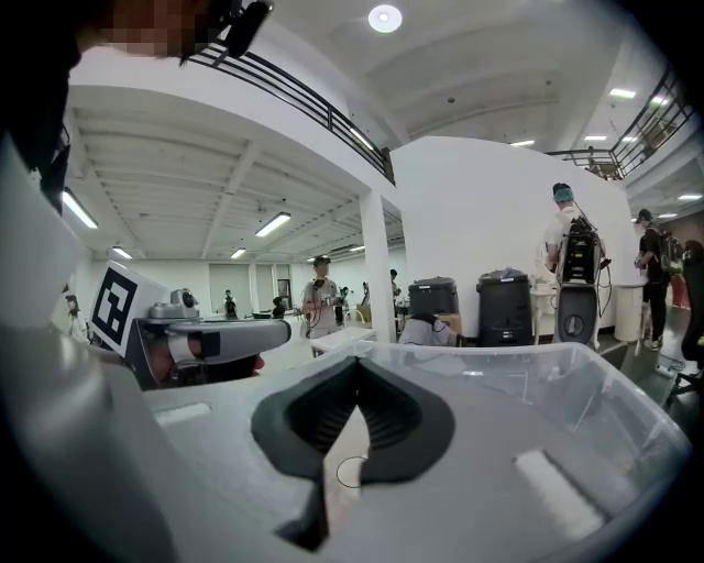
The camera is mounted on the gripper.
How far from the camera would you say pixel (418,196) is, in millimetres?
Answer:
2587 millimetres.
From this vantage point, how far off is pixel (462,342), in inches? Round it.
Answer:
46 inches.
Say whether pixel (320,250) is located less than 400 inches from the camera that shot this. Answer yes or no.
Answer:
Yes.
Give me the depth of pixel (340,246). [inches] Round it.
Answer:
201 inches.
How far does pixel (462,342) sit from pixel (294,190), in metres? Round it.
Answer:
2.76 metres.
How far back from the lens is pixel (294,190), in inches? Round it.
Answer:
88 inches.
